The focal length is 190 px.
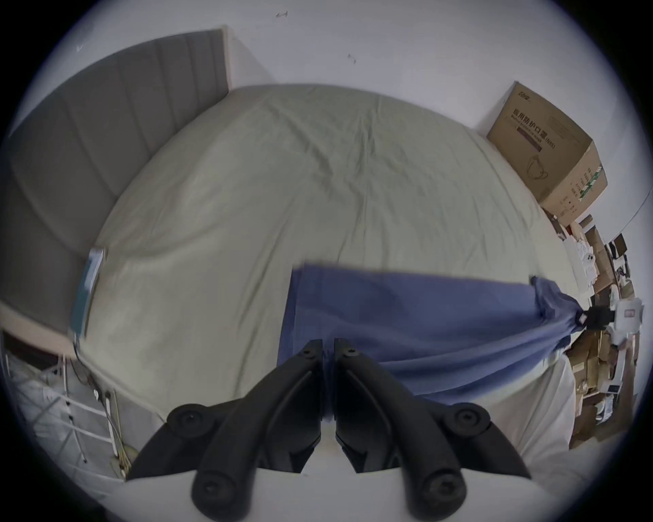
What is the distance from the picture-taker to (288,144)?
0.346 metres

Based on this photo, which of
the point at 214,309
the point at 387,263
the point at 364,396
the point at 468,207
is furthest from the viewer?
the point at 468,207

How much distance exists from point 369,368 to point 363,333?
129 millimetres

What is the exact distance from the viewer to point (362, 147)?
0.369 m

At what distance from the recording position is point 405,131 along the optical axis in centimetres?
46.0

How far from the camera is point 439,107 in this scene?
2.315ft

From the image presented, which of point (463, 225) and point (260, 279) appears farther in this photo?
point (463, 225)

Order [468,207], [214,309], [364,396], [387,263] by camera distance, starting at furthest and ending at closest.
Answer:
[468,207] → [387,263] → [214,309] → [364,396]

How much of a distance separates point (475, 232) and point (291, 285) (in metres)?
0.345

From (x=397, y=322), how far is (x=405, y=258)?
89mm

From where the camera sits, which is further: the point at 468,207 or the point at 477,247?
the point at 468,207

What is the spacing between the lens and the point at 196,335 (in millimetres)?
169

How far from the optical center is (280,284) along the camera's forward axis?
0.690 ft

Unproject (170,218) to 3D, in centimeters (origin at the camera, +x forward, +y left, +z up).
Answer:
(23.5, 24.5, 6.8)

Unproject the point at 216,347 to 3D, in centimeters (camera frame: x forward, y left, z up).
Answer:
(16.7, 11.5, -8.9)

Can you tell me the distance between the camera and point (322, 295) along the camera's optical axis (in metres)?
0.214

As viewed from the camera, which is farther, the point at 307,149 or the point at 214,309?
the point at 307,149

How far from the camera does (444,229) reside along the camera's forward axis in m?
0.285

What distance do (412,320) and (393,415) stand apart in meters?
0.183

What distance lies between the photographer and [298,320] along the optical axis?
0.640 feet

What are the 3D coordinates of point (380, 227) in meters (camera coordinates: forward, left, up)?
(0.267, -0.076, 0.050)

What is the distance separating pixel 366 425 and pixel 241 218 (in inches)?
10.38

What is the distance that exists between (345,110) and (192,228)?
553mm
